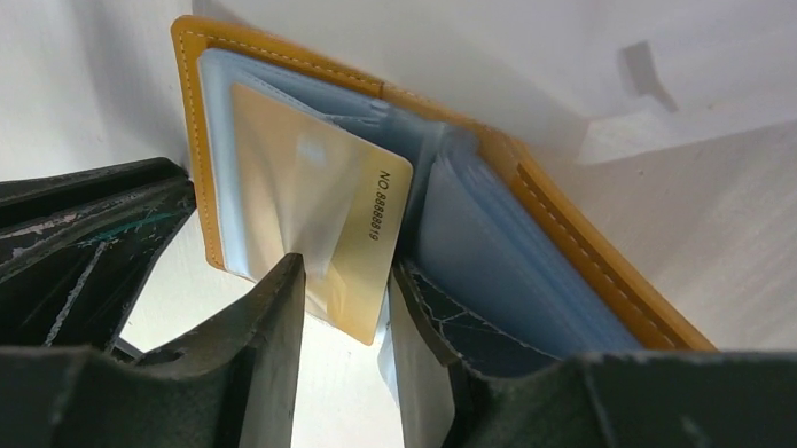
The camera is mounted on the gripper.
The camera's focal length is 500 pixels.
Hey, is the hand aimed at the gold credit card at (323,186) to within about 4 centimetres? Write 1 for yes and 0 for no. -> 1
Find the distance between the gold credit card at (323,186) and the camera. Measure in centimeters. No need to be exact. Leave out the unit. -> 13
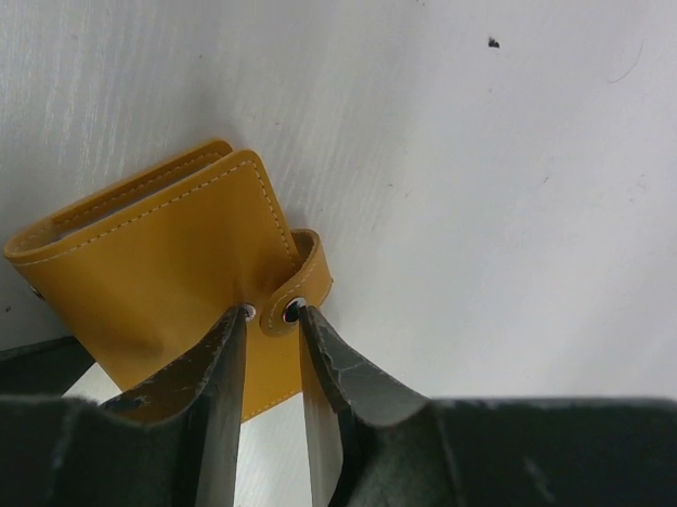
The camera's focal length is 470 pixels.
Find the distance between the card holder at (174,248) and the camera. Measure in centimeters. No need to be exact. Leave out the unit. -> 14
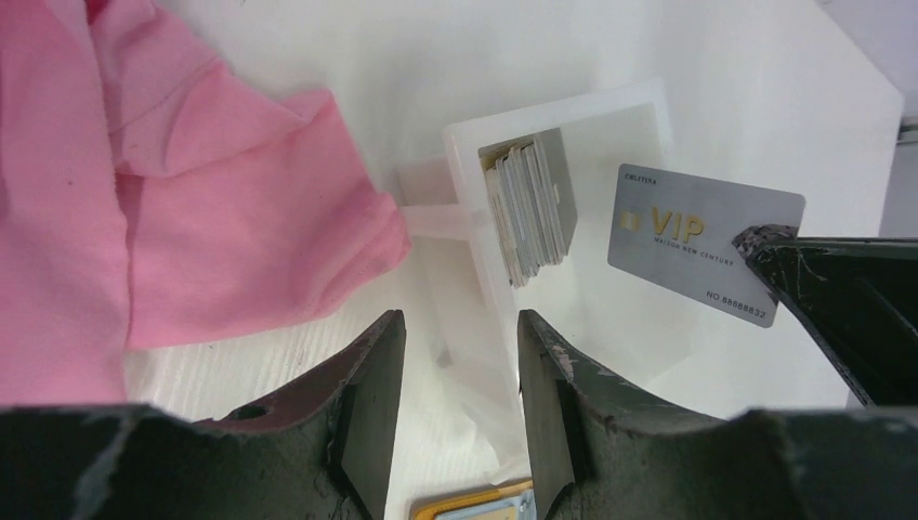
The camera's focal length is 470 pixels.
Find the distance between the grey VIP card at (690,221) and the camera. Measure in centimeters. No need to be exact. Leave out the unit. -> 20
